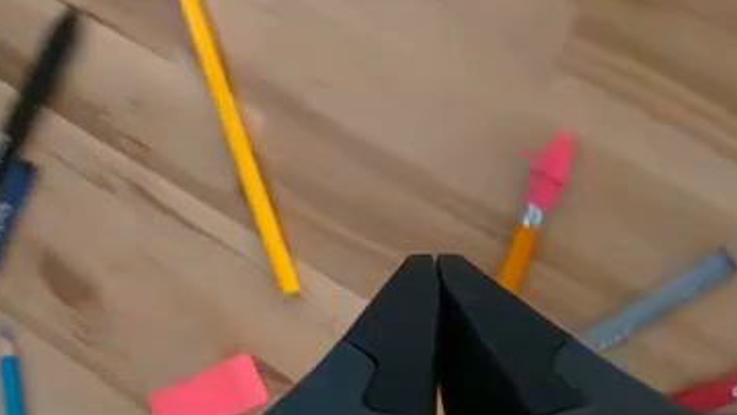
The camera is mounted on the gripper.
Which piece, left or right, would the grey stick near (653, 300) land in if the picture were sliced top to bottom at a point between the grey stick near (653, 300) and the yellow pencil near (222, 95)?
Right

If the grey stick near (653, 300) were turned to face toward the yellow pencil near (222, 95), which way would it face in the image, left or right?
Left

